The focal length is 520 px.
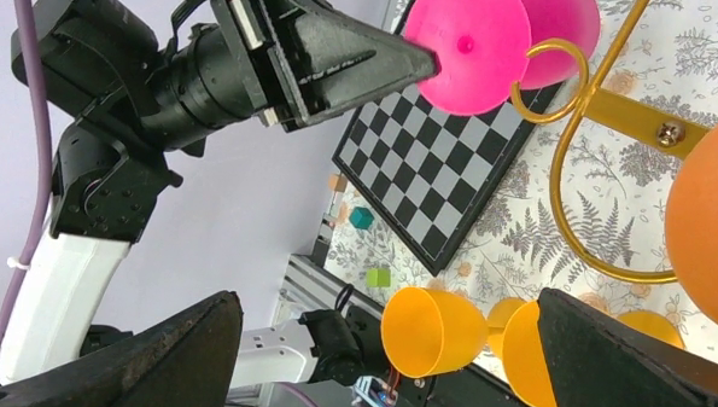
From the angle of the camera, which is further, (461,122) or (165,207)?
(165,207)

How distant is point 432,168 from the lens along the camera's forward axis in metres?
0.699

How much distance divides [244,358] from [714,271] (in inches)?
20.05

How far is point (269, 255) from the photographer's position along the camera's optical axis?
95.4 cm

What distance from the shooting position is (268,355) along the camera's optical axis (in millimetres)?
592

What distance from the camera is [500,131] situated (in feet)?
2.043

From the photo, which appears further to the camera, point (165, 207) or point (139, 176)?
point (165, 207)

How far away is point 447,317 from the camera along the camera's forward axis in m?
0.461

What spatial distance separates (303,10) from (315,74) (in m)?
0.036

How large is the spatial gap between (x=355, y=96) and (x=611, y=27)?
15.09 inches

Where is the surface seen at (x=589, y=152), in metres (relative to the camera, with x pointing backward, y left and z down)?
(-0.550, -0.248, -0.055)

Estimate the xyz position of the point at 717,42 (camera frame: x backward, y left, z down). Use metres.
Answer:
(-0.468, -0.331, -0.149)

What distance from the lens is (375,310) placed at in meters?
0.760

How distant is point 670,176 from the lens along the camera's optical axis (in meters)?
0.480

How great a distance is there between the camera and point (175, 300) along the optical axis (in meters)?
0.883

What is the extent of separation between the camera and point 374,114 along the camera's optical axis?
0.818 meters

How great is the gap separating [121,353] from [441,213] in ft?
1.961

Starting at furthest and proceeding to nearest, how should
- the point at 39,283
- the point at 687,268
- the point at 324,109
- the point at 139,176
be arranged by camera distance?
the point at 39,283 > the point at 139,176 > the point at 324,109 > the point at 687,268

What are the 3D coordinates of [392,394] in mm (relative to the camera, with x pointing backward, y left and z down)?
(-714, -48, 267)

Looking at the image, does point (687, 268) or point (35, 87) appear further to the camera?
point (35, 87)

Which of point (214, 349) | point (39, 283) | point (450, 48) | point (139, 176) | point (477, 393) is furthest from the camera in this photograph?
point (477, 393)

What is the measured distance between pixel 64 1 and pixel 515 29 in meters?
0.244

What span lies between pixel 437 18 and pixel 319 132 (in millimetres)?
663
